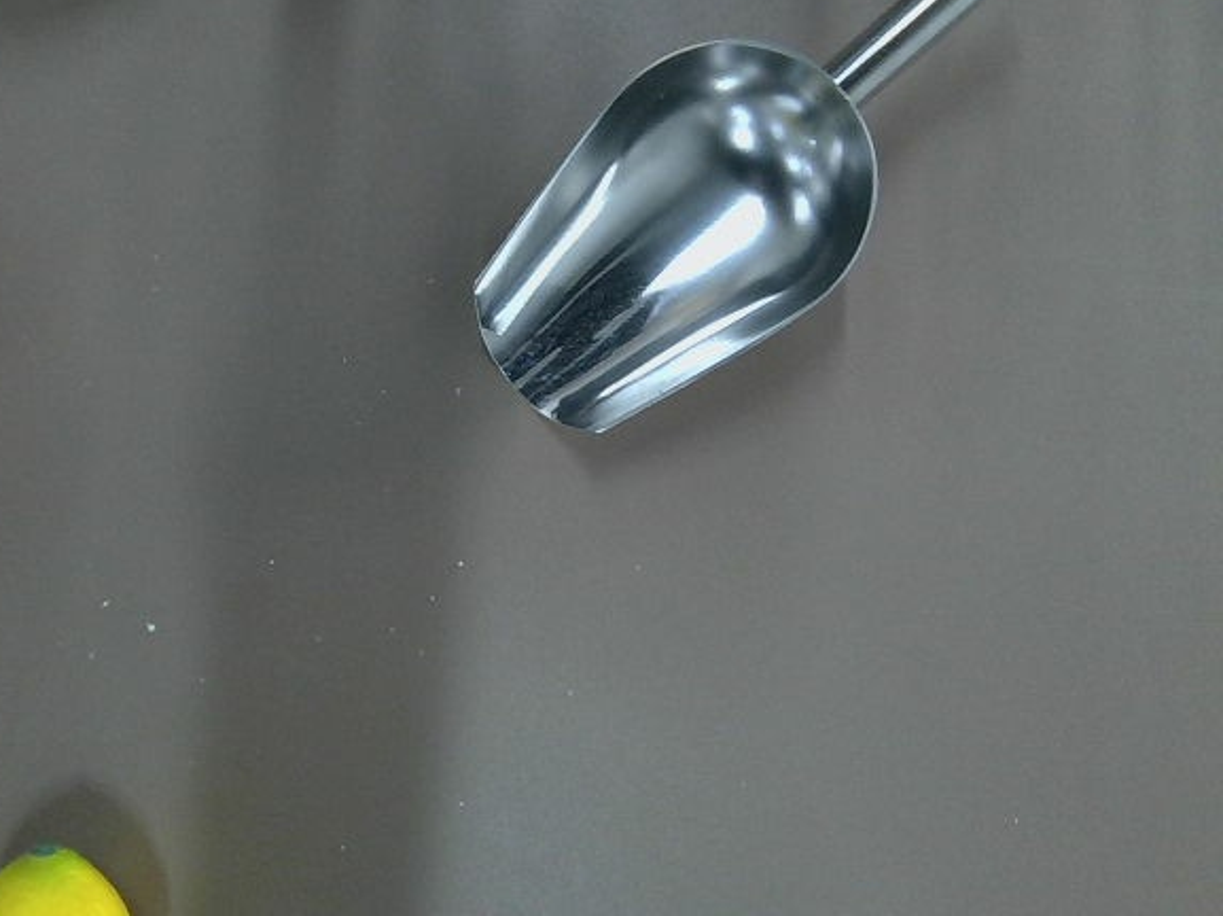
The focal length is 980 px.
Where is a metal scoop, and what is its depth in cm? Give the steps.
Position in the image: (702, 217)
Opposite edges: (700, 46), (869, 216)
Size in the image = √((869 - 700)² + (216 - 46)²) = 240 px
Actual size ≈ 7.8 cm
Distance from the camera = focal length · actual size / size in the image = 980 · 7.8 / 240 = 31.9 cm
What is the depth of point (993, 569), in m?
0.350
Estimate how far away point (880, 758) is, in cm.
34.9
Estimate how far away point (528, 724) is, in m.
0.354
